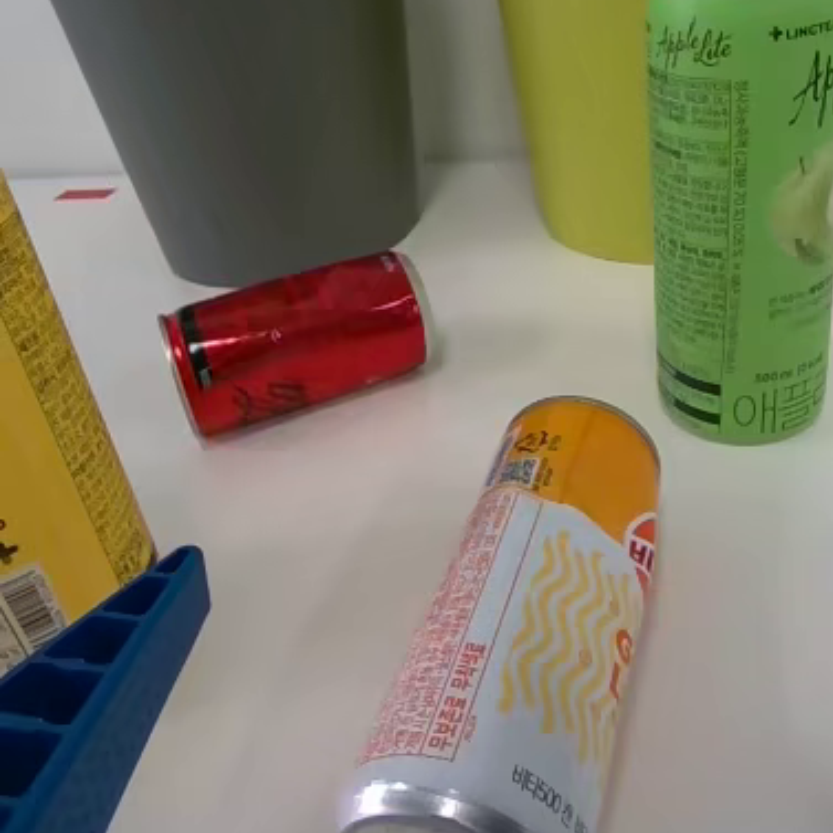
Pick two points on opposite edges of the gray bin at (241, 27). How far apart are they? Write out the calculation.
Actual size ≈ 16.7 cm
Edges: (77, 61), (403, 34)
Apparent size = √((403 - 77)² + (61 - 34)²) = 327 px
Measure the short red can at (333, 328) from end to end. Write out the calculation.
Actual size ≈ 10.1 cm
Edges: (177, 378), (424, 300)
Apparent size = √((424 - 177)² + (378 - 300)²) = 259 px
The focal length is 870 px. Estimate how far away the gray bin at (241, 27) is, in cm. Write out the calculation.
Distance from the camera = focal length × actual size / apparent size = 870 × 16.7 / 327 = 44.4 cm
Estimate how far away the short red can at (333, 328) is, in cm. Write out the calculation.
Distance from the camera = focal length × actual size / apparent size = 870 × 10.1 / 259 = 33.9 cm
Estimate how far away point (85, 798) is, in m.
0.097
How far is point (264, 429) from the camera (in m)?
0.361
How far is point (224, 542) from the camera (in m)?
0.303
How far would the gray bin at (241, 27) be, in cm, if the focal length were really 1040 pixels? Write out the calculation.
Distance from the camera = focal length × actual size / apparent size = 1040 × 16.7 / 327 = 53.1 cm
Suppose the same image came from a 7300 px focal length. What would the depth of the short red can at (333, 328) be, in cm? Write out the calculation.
Distance from the camera = focal length × actual size / apparent size = 7300 × 10.1 / 259 = 284.7 cm
